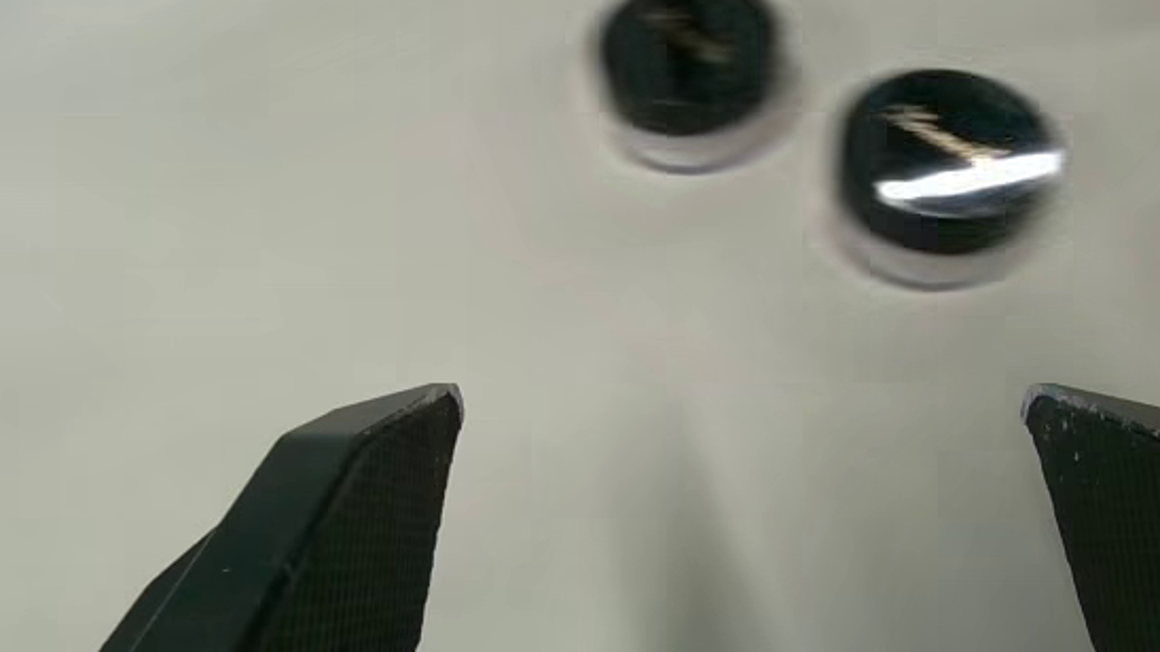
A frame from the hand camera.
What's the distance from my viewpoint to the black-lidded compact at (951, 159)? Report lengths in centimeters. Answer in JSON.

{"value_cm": 18.8}

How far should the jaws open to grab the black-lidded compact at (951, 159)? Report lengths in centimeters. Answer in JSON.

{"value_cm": 4.8}

